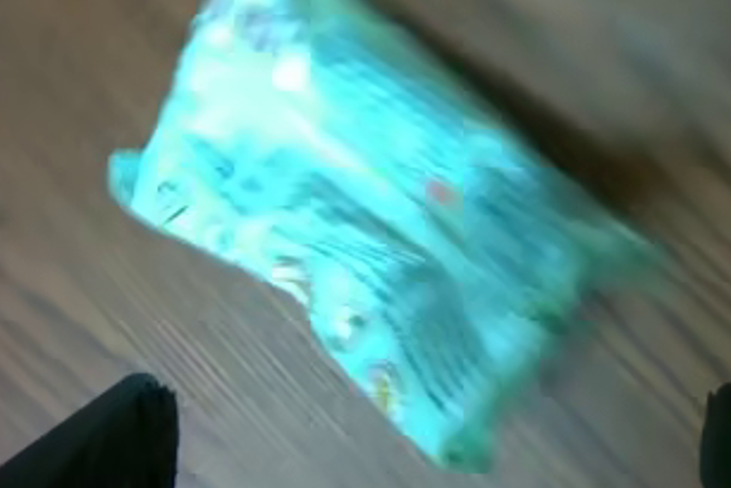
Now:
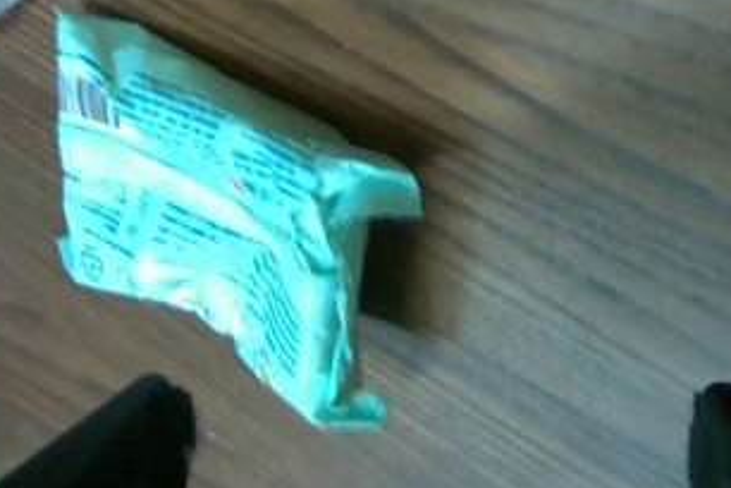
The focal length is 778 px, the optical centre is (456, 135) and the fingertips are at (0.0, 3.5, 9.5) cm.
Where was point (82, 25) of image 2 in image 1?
out of view
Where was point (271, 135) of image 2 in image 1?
[525, 165]
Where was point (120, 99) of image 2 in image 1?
[312, 49]
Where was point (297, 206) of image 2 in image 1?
[537, 246]
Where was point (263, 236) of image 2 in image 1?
[444, 253]
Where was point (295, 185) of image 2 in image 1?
[554, 228]
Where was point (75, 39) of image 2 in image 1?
out of view
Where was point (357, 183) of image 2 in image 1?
[624, 250]
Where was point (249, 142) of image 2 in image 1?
[499, 160]
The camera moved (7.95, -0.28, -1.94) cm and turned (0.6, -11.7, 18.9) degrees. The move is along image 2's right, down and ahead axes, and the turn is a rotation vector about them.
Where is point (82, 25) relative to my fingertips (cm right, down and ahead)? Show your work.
In image 1: out of view, so can't triangulate
Depth by eye ≈ 19.6 cm
Right of the camera = (x - centre x) * depth / focal length = (82 - 456) * 19.6 / 778 = -9.4 cm
Down from the camera = (y - centre y) * depth / focal length = (25 - 135) * 19.6 / 778 = -2.8 cm
From the fingertips = (right, down, depth) - fingertips = (-9.4, -2.8, 19.6) - (0.0, 3.5, 9.5) = (-9.4, -6.3, 10.1) cm
Between the fingers? no
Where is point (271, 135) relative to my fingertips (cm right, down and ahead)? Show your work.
In image 1: (525, 165)
Lens distortion: small
Without the rotation = (525, 165) rotated by (-0.6, 11.7, -18.9) degrees = (695, 123)
Shift in x = 695 - 271 = 424 px
Pixels from centre = 695 - 456 = 239 px
Depth = (focal length * move right - pixels from centre * move ahead) / shift = (778 * 7.95 - 239 * (-1.94)) / 424 = (6185.1 - (-463.66)) / 424 = 6648.76 / 424 = 15.7 cm
Right of the camera = (x - centre x) * depth / focal length = (271 - 456) * 15.7 / 778 = -3.7 cm
Down from the camera = (y - centre y) * depth / focal length = (135 - 135) * 15.7 / 778 = 0.0 cm
From the fingertips = (right, down, depth) - fingertips = (-3.7, 0.0, 15.7) - (0.0, 3.5, 9.5) = (-3.7, -3.5, 6.2) cm
Between the fingers? no
